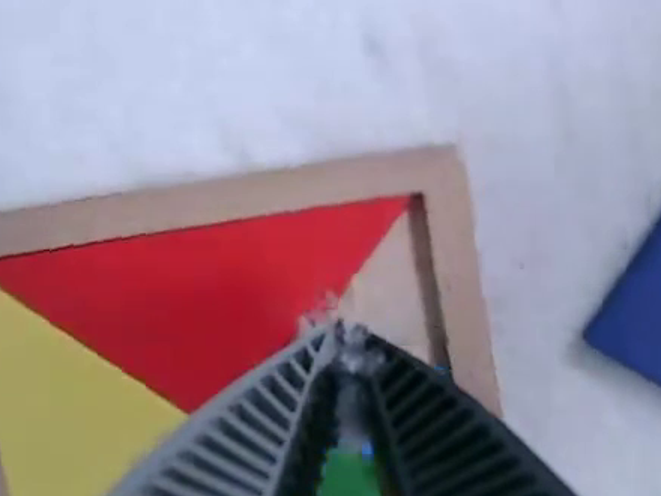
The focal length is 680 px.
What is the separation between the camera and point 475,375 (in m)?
0.150

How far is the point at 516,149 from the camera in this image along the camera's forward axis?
15.4 cm

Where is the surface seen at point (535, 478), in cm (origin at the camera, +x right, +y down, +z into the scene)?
(2.7, 3.0, 8.9)

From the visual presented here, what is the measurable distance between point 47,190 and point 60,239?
0.049 ft

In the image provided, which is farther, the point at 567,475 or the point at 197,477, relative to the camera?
the point at 567,475

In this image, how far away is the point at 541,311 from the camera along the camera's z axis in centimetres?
15.6

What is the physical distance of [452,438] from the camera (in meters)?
0.097

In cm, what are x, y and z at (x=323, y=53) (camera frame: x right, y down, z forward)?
(-0.2, -4.5, 15.5)

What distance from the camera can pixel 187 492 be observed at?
0.089 meters

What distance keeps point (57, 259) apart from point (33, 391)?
2.9 cm

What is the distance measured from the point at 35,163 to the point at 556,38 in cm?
12.2

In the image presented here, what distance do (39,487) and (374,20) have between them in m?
0.128

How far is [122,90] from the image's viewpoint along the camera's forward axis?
0.157m

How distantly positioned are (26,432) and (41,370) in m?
0.014

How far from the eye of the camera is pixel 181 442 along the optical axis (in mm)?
97

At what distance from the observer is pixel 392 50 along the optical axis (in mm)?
154

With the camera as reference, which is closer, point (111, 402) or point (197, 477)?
point (197, 477)

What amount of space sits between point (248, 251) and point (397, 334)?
0.039 metres

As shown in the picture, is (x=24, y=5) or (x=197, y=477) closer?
(x=197, y=477)

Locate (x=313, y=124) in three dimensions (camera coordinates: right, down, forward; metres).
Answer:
(-0.004, -0.028, 0.156)

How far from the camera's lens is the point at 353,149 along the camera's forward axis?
0.156m
